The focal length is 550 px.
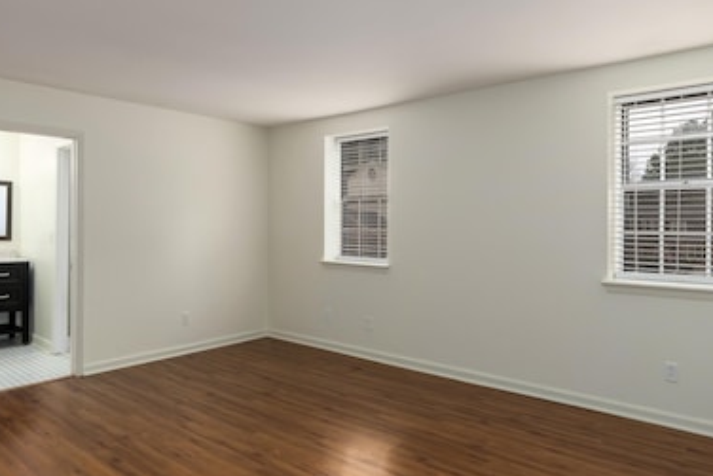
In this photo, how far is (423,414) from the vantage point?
3.95 m

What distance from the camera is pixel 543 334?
4.41 m

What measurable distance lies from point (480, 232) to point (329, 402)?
1.89 m

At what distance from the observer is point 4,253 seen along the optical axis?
5975mm

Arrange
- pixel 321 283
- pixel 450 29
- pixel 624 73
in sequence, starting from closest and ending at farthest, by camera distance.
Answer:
pixel 450 29 → pixel 624 73 → pixel 321 283

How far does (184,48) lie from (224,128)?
95.1 inches

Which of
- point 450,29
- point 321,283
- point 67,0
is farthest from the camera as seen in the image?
point 321,283

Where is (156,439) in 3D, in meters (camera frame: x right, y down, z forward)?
(-1.26, 1.26, 3.35)

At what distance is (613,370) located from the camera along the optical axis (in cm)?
409

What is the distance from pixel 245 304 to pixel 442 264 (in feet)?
7.99

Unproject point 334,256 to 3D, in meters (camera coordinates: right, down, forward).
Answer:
(-0.26, 0.21, 5.95)

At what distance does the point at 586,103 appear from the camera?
13.8ft

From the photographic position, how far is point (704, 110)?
3805mm

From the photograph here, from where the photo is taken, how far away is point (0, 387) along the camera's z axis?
4.27m

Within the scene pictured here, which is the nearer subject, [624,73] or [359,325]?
[624,73]

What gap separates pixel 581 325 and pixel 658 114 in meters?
1.56

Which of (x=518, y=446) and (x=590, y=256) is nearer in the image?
(x=518, y=446)

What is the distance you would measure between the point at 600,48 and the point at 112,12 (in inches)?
118

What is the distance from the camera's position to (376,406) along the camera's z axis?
4101 millimetres

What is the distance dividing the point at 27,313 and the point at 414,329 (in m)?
4.22

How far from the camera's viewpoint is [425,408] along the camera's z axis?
161 inches

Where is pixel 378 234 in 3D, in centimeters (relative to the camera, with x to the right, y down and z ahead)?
(20, -3, 562)
